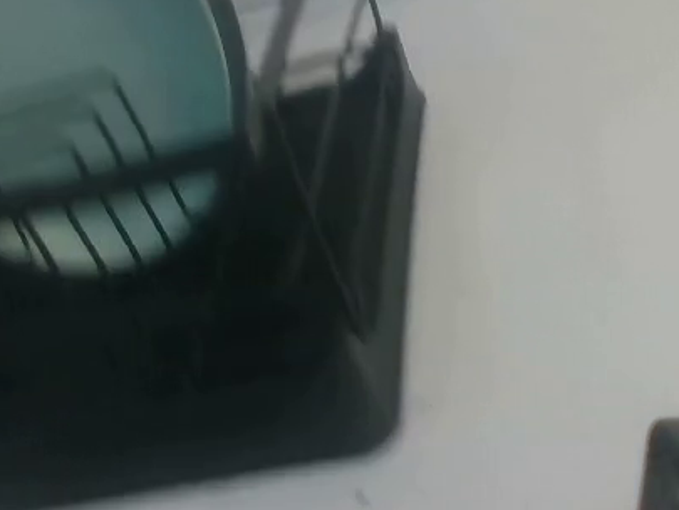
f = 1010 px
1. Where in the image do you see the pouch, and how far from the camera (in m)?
Can't see any pouch.
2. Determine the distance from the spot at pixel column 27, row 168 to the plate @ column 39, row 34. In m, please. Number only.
0.07
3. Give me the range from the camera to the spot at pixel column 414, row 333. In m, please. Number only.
0.43
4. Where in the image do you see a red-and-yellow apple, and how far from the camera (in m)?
Not in view.
